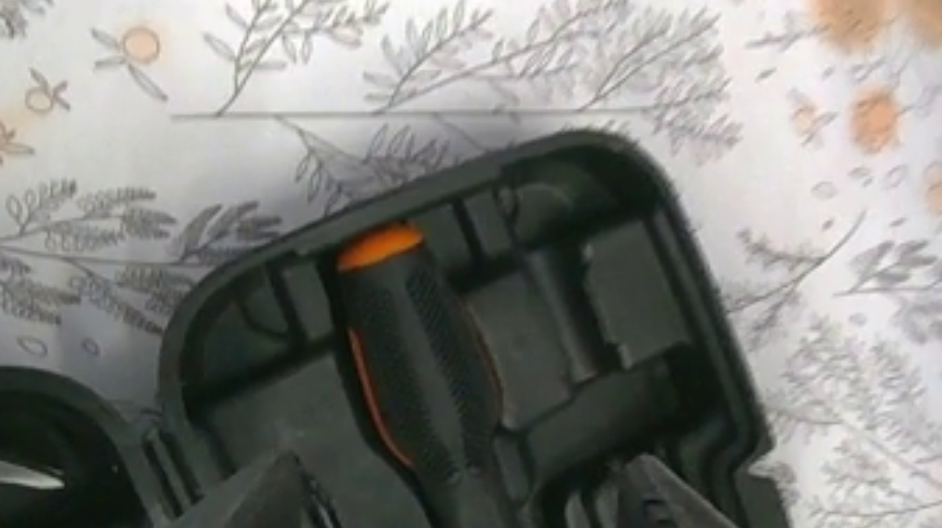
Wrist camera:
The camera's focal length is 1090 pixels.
[request] How far away along the pointing direction is the case at <566, 247> from the gripper fingertips?
[reply] Approx. 0.126 meters
[request] How far is the screwdriver at <423, 361> in front of your fingers, counting only the gripper's forward direction?
[reply] Approx. 0.086 meters
[request] Give me the side offset to the screwdriver at <423, 361>, measured from the fingertips.
[reply] Left 0.010 meters
[request] Does the end effector need a leftward or rightward shift to align with the case at <566, 247>?
[reply] Right
